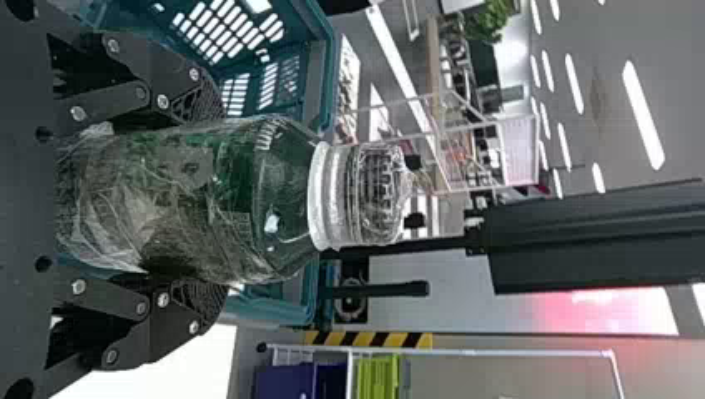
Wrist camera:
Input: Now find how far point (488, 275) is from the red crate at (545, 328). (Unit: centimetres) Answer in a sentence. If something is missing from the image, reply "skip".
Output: skip
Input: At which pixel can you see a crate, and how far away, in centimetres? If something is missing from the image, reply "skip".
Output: (320, 82), 53 centimetres
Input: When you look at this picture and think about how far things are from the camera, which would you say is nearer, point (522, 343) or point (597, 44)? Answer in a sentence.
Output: Point (522, 343) is the nearer one.
